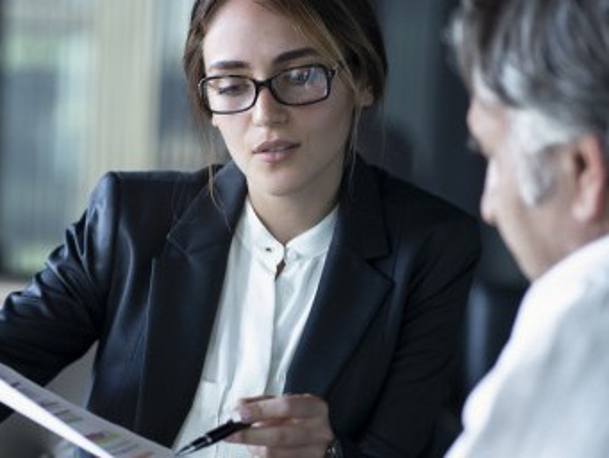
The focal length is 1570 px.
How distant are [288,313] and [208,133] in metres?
0.27

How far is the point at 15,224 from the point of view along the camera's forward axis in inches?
176

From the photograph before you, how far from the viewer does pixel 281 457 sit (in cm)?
154

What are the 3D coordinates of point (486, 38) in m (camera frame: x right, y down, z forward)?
(0.12, -0.13, 1.06)

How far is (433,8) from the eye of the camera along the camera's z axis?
13.8ft

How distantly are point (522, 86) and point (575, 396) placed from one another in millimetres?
218

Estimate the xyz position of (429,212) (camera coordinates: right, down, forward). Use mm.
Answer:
(148, -20, 1849)

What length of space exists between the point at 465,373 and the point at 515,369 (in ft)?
5.95

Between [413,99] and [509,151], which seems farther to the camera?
[413,99]

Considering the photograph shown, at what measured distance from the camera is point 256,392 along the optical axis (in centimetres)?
174

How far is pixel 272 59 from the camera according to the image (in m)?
1.74

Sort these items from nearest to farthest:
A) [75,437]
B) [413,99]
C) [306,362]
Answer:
[75,437] < [306,362] < [413,99]

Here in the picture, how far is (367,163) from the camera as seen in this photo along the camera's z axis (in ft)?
6.32

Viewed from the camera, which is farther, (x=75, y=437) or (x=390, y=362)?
(x=390, y=362)

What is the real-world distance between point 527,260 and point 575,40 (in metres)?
0.17

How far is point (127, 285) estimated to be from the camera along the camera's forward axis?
1.79 meters

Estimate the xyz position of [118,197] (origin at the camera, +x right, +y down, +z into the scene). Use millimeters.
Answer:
(-216, -36, 1827)

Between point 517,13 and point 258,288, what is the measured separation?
809mm

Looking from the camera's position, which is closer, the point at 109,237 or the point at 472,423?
the point at 472,423

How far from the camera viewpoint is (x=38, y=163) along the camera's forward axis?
444 cm

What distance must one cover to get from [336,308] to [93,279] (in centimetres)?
28

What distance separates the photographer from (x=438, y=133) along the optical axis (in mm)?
4207

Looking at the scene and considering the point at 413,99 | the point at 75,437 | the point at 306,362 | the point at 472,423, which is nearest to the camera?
the point at 472,423
